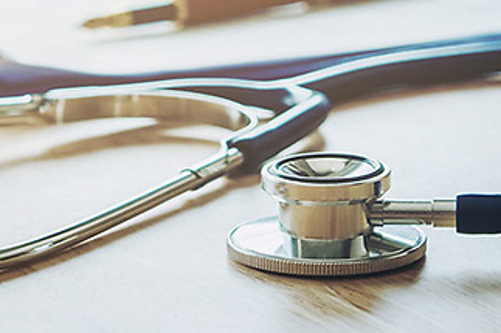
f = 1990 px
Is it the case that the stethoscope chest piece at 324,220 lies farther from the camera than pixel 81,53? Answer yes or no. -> No.
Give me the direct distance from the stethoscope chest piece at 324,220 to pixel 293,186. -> 0.011 m.
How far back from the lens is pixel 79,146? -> 0.545 m.
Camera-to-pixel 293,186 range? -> 0.486 m.
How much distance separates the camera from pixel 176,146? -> 0.546 m.
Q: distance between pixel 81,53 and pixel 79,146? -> 0.080 m.
